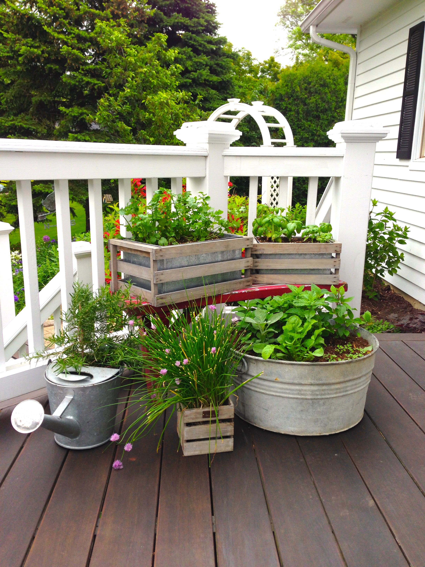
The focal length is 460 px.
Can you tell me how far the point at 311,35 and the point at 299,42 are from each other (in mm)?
15923

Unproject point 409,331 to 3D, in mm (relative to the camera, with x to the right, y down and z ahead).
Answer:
(1439, 353, 3342)

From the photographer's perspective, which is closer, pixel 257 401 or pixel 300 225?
pixel 257 401

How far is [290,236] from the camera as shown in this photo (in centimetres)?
208

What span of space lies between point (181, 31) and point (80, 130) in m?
5.08

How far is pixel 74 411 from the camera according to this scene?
1.50 m

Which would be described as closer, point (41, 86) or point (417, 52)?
point (417, 52)

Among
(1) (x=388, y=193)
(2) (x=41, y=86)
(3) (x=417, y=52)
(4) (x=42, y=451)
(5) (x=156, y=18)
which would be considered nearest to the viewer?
(4) (x=42, y=451)

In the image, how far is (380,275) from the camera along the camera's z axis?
5.01m

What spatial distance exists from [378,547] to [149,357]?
94 cm

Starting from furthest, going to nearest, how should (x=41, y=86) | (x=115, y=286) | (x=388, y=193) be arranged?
(x=41, y=86) > (x=388, y=193) > (x=115, y=286)

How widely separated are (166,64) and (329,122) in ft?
13.1

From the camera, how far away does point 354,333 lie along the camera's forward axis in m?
1.86

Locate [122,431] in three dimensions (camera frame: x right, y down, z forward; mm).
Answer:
(-333, 545, 1690)

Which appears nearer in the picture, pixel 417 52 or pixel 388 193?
pixel 417 52

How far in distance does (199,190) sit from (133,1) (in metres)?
9.90

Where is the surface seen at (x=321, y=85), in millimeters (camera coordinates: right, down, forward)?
(2444, -4436, 10234)

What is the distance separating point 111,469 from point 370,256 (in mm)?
3214

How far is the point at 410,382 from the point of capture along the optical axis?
2.09 meters

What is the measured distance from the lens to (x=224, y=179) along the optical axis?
222 centimetres

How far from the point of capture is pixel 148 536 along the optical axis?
3.96ft

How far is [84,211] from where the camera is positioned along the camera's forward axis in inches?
449

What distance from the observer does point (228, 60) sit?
12.2 meters
